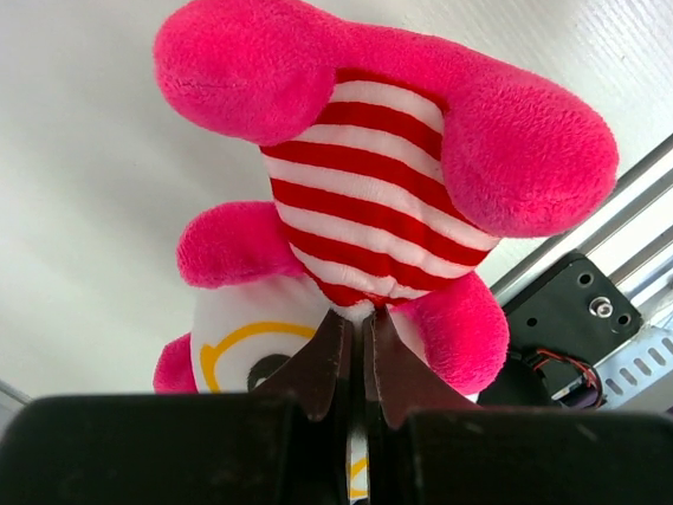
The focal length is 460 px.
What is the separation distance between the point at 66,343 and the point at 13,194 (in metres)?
0.10

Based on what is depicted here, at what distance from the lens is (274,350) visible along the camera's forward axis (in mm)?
143

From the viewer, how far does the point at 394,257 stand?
0.408 feet

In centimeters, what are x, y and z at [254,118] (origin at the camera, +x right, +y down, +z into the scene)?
(-1.9, -3.1, 10.9)

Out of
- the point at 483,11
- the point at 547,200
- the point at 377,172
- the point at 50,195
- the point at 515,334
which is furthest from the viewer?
the point at 515,334

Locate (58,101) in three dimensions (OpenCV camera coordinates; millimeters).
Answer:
(-144, -78, 243)

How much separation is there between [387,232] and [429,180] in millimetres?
17

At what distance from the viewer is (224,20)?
0.329 ft

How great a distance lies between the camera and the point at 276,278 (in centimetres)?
14.6

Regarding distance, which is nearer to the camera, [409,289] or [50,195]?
[409,289]

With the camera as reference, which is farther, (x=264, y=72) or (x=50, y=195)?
(x=50, y=195)

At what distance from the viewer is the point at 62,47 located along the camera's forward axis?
233 mm

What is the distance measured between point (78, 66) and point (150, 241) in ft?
0.32

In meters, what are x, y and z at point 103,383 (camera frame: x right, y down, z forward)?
(-0.155, 0.088, 0.312)

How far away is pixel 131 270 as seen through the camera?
0.917 feet

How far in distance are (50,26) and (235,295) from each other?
0.596 feet

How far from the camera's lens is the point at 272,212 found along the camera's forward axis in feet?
0.47

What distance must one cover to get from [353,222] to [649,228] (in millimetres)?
226

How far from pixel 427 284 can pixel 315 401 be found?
0.228ft

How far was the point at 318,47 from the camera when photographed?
0.11 m

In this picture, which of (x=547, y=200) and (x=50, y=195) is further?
(x=50, y=195)

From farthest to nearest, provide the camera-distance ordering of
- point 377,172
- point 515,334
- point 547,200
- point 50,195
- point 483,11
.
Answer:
point 515,334, point 50,195, point 483,11, point 377,172, point 547,200

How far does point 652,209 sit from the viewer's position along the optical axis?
0.843 ft
